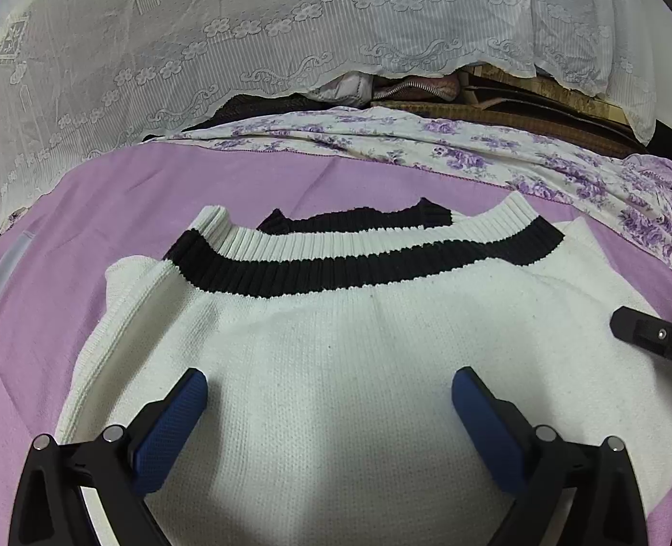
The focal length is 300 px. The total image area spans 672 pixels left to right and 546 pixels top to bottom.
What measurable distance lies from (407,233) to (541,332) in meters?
0.110

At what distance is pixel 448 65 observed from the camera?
39.2 centimetres

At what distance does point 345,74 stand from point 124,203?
418 mm

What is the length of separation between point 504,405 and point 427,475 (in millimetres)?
36

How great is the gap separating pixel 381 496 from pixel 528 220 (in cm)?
20.0

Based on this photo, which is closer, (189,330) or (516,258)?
(189,330)

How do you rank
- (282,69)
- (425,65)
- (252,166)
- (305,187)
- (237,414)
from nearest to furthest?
(237,414), (305,187), (252,166), (425,65), (282,69)

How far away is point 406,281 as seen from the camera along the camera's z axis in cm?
15.7

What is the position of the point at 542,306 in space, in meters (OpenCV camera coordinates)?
(0.110, 0.016, 0.129)

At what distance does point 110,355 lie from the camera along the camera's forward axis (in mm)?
111

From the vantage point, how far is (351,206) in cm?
23.8

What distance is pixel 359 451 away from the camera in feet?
0.300

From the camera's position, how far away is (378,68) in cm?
42.3

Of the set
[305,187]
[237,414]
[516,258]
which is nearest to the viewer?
[237,414]

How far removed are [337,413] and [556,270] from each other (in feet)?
0.552

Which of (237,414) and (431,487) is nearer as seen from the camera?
(431,487)

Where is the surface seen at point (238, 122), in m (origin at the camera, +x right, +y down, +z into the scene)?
(-0.161, -0.256, 0.436)

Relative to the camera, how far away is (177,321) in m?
0.146

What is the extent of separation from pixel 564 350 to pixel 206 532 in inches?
7.00

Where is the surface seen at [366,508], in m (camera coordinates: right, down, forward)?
(0.011, 0.079, 0.077)

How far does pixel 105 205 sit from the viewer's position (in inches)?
11.33

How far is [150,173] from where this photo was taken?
332mm

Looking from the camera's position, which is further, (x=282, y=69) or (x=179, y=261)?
(x=282, y=69)
